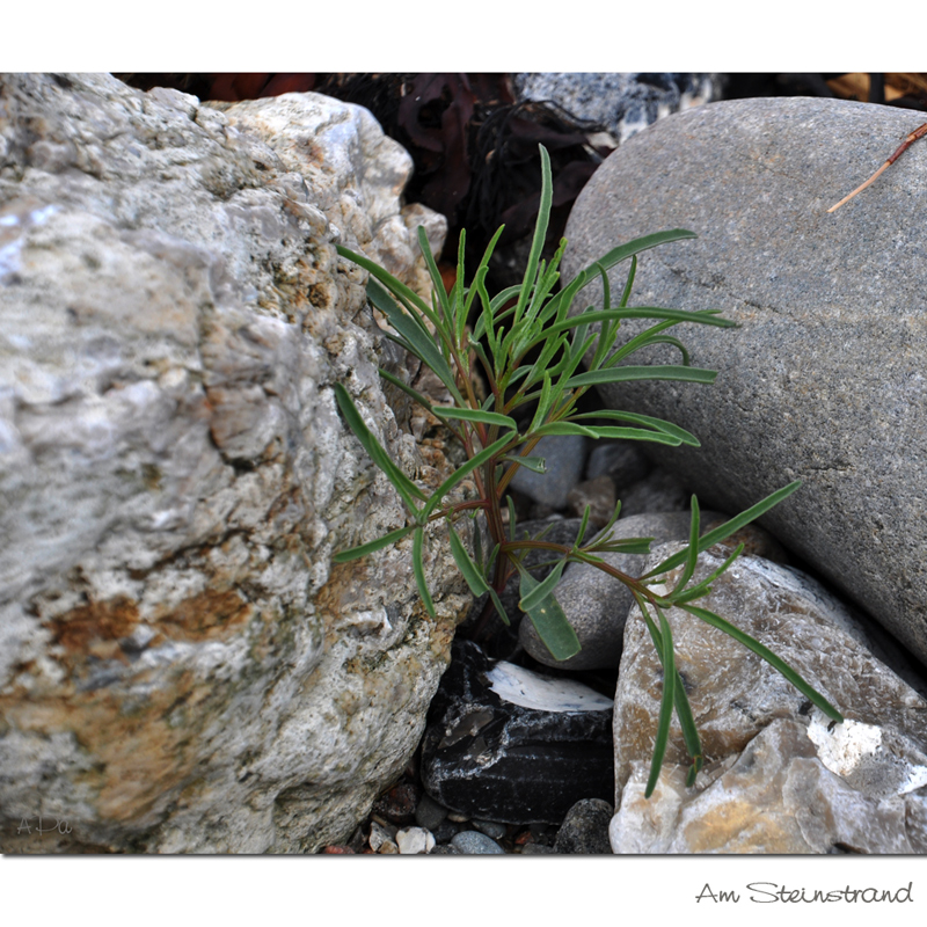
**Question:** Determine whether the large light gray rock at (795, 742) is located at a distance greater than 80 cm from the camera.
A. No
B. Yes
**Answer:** A

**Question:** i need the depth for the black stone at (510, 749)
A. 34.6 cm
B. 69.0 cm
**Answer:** A

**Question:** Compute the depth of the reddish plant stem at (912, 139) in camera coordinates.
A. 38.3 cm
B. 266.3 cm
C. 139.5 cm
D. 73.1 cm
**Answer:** A

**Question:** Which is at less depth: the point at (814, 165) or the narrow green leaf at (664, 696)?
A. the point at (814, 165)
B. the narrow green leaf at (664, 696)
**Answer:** B

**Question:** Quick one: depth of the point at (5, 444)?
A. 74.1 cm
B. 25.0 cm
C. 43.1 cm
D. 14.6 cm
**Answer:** B

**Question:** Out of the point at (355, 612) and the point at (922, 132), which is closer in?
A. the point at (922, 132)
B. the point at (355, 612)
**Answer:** B

